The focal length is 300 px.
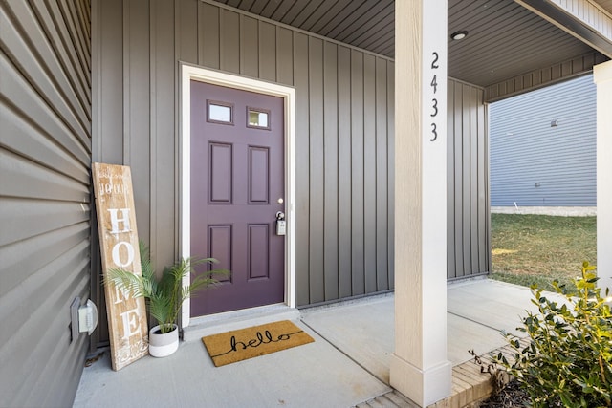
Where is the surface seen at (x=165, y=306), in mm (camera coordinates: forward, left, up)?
(2029, 959, -700)

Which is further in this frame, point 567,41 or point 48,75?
point 567,41

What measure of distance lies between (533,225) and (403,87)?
7535mm

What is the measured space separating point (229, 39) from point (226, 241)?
1.68m

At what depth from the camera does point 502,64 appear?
3.45m

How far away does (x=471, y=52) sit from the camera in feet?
10.4

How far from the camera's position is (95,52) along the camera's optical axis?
202cm

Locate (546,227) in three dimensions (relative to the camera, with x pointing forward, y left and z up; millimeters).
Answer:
(6844, -5551, -552)

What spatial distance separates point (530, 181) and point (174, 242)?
9041 millimetres

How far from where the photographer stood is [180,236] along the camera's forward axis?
229 cm

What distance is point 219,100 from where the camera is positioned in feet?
8.11

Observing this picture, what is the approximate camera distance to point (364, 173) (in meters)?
3.16

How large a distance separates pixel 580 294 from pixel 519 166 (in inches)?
334

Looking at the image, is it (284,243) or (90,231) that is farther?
(284,243)

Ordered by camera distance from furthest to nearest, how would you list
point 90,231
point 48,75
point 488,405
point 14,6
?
1. point 90,231
2. point 488,405
3. point 48,75
4. point 14,6

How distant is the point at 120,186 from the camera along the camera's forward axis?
2010 millimetres

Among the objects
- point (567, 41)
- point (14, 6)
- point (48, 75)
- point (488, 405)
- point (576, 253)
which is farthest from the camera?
point (576, 253)

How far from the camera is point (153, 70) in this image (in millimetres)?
2205

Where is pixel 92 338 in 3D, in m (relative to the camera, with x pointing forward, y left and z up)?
(1.98, 1.43, -0.90)

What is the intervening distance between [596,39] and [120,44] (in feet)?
12.2

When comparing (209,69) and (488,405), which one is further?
(209,69)

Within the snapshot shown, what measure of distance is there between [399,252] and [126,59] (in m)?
2.27

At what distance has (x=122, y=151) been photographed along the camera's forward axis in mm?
2117
